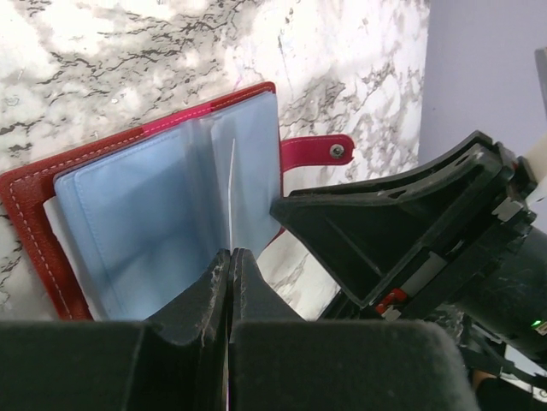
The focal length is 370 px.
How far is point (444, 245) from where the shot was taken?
0.18m

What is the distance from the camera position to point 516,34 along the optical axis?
0.52m

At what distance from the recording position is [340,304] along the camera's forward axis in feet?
1.29

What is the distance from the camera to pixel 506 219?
6.01 inches

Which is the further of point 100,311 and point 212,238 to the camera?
point 212,238

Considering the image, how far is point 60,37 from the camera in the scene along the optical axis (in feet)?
0.40

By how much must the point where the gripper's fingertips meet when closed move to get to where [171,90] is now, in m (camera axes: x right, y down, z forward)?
(-0.031, -0.072, 0.017)

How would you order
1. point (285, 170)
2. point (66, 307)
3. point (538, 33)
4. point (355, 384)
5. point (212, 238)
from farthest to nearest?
point (538, 33), point (285, 170), point (212, 238), point (66, 307), point (355, 384)

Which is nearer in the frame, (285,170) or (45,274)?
(45,274)

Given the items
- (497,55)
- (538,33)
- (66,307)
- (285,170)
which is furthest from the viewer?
(497,55)

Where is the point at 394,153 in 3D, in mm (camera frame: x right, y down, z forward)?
(156, -67, 488)

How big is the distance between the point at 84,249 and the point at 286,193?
0.532 ft

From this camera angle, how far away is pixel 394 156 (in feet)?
1.61

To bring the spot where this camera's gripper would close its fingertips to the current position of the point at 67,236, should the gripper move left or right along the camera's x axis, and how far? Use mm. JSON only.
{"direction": "left", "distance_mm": 58}

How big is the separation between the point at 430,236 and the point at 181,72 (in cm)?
13.9

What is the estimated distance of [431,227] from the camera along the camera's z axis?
17.8 cm

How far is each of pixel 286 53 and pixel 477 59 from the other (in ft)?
1.43

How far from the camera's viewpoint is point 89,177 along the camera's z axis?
0.13 m

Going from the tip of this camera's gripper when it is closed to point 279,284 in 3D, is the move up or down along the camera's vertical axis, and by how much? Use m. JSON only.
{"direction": "down", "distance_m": 0.040}

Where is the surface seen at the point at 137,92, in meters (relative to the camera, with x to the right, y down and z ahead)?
(-0.056, -0.046, 0.150)

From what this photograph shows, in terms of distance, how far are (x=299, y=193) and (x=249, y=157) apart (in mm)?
54

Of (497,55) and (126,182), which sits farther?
(497,55)

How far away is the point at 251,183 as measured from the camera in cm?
21.2

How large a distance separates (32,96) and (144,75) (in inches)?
1.85

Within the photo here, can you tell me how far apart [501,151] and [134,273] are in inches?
7.08

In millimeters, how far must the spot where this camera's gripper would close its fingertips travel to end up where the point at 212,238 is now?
49

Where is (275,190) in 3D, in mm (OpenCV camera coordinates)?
(1, -9, 235)
